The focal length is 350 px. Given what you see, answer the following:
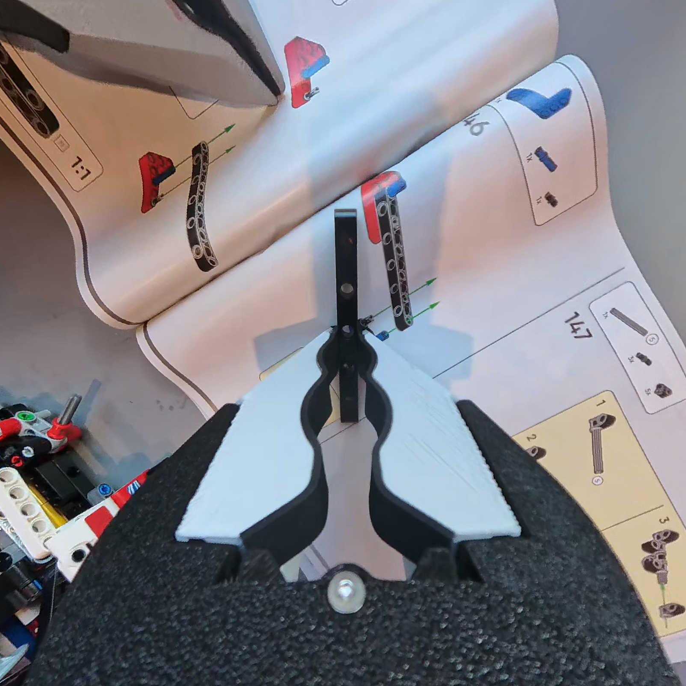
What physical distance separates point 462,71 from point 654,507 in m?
0.196

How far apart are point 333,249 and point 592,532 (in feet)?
0.375

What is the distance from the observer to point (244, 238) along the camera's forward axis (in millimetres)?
134

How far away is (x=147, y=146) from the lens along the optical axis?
0.153m

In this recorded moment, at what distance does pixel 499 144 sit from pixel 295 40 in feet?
0.288

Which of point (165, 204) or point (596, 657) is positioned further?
point (165, 204)

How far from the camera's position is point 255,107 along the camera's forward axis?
145 millimetres

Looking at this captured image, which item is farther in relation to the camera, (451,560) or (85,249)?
(85,249)

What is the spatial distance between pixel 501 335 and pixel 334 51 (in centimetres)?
12.7

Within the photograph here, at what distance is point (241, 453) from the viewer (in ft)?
0.256

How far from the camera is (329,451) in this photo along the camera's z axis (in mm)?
158

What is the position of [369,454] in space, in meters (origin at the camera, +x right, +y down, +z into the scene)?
(0.012, 0.053, 0.155)

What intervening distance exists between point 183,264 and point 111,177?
63 millimetres

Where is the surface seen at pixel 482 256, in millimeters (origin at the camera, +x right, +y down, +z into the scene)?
(56, -34, 143)

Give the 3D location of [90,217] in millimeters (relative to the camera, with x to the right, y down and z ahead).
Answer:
(-111, -54, 160)

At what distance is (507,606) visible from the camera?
0.153 feet

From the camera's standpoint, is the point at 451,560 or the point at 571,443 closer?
the point at 451,560

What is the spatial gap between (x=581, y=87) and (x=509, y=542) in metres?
0.141

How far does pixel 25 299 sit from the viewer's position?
6.71 inches

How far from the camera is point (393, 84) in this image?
5.23 inches

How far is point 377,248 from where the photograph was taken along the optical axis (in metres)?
0.140
